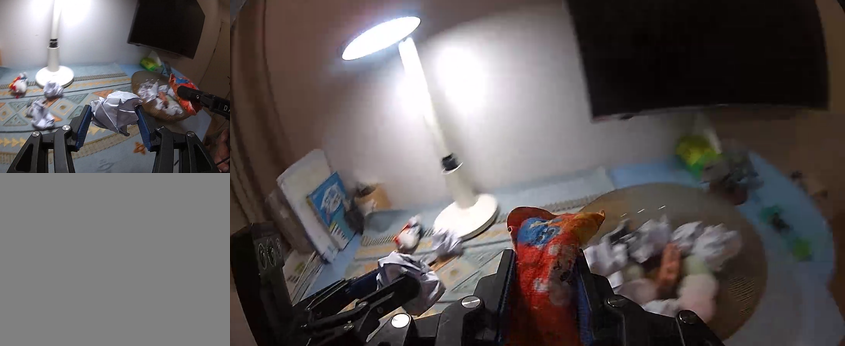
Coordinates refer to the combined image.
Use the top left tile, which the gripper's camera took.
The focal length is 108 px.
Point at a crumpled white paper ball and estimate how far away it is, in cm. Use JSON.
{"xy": [116, 111], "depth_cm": 10.3}
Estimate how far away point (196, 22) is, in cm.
63.0
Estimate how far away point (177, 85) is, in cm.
18.7
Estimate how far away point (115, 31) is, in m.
0.51
